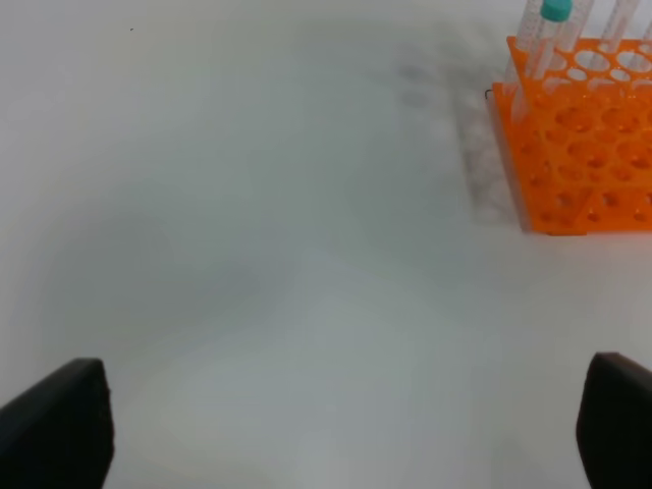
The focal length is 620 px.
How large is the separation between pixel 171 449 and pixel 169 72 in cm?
36.1

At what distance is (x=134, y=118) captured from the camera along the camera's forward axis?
543 mm

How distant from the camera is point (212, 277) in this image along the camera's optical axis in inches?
17.31

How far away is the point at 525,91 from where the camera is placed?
485 mm

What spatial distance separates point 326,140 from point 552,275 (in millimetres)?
214

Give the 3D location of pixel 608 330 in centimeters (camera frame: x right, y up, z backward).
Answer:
(18.6, -5.9, -41.2)

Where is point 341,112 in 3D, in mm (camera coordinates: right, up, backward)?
(14, 115, -553)

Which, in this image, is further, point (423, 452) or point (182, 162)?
point (182, 162)

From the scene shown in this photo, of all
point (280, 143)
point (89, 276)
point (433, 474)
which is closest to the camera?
point (433, 474)

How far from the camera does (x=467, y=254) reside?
45.3 centimetres

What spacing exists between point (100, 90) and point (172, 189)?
14.8 cm

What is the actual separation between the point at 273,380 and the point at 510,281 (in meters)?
0.180

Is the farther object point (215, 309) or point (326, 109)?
point (326, 109)

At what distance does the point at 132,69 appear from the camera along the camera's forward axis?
0.587 metres

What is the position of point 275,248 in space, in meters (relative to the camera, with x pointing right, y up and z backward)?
(-0.037, -0.005, -0.457)

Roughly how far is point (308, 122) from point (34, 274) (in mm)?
251

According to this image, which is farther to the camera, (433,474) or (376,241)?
(376,241)

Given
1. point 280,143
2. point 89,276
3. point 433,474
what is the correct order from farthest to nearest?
point 280,143 → point 89,276 → point 433,474

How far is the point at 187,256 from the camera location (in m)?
0.451

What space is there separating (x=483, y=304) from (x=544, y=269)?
0.184ft

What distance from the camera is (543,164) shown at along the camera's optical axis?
1.526 feet

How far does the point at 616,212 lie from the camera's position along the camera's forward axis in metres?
0.458

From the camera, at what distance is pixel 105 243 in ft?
1.498
